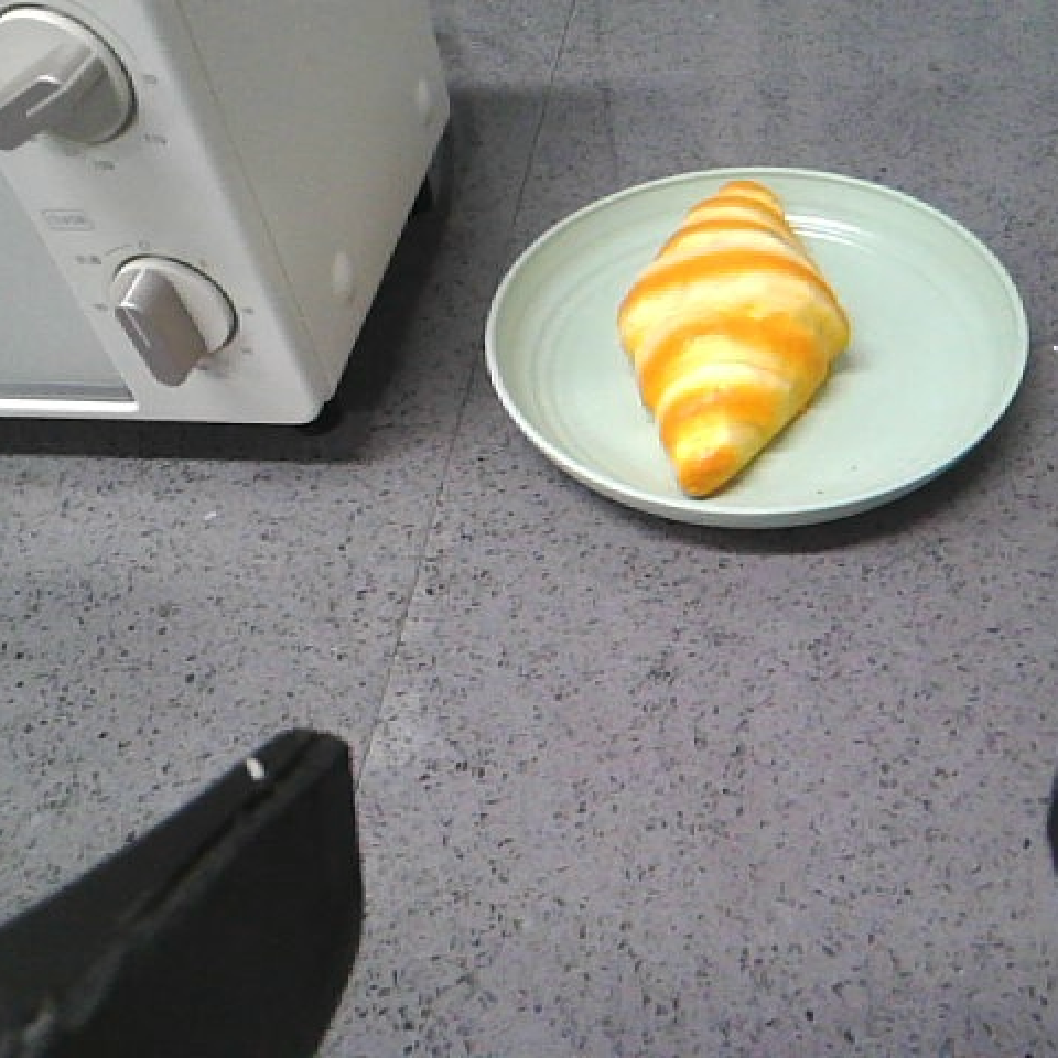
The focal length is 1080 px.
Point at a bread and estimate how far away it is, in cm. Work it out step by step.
Location: (730, 333)
Opposite edges: (638, 388), (823, 276)
Apparent size = sqrt((823 - 638)^2 + (388 - 276)^2) = 216 px
Real size: about 7.6 cm
Depth = focal length * real size / apparent size = 1080 * 7.6 / 216 = 38.0 cm
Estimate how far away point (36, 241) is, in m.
0.32
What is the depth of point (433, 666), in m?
0.34
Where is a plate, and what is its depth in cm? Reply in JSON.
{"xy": [948, 333], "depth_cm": 41.5}
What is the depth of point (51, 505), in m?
0.39
